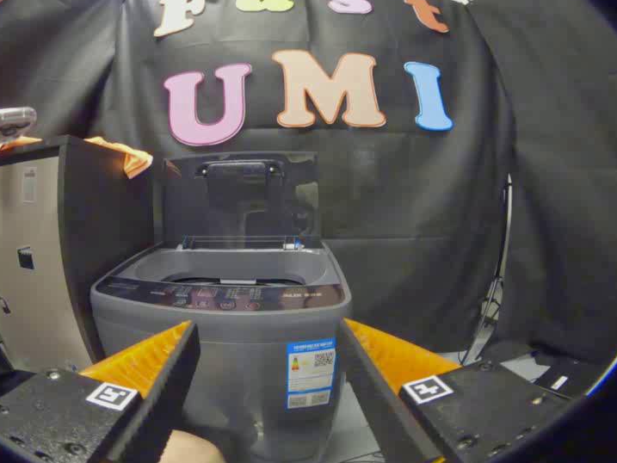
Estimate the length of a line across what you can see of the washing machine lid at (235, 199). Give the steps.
Physical span ≈ 38.5 cm
Opposite edges: (163, 202), (317, 197)
Span in the image = √((317 − 163)² + (202 − 197)²) = 154 px
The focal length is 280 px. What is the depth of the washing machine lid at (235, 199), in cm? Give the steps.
Distance = focal length × physical span ÷ span in the image = 280 × 38.5 ÷ 154 = 70.0 cm
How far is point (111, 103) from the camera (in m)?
0.767
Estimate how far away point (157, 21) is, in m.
0.767
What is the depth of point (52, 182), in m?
0.335
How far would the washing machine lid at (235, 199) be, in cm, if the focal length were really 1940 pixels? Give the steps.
Distance = focal length × physical span ÷ span in the image = 1940 × 38.5 ÷ 154 = 485.0 cm
